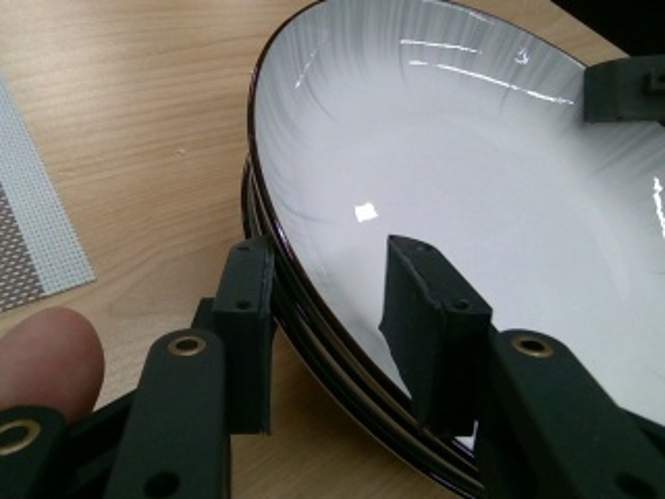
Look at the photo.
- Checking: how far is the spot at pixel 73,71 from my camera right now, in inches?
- In this image, the depth of the spot at pixel 73,71 is roughly 7.1 in.
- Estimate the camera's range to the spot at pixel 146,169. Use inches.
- Looking through the camera, the spot at pixel 146,169 is about 6.4 in away.
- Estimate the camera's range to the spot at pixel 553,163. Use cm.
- Seen from the camera, the spot at pixel 553,163 lies at a depth of 20.0 cm.
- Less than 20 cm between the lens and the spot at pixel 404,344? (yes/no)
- Yes.
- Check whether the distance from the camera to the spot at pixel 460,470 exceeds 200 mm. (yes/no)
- No.
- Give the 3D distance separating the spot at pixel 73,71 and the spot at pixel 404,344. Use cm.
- The distance of the spot at pixel 73,71 from the spot at pixel 404,344 is about 18.1 cm.
